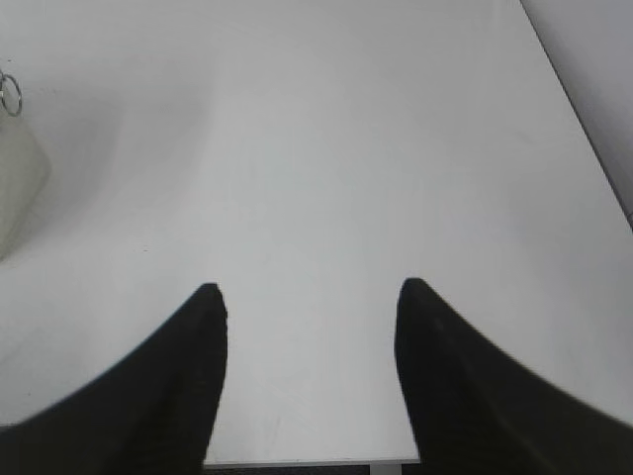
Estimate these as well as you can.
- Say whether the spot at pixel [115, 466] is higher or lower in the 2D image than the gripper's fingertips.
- In the 2D image, the spot at pixel [115, 466] appears lower than the gripper's fingertips.
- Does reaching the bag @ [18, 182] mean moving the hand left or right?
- Easy: left.
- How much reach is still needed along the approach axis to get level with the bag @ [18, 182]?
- The bag @ [18, 182] is 0.251 meters ahead.
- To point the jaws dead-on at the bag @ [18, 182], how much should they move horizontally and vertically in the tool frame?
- You'd move 0.217 meters left and 0.053 meters down.
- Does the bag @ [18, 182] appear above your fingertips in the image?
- Yes.
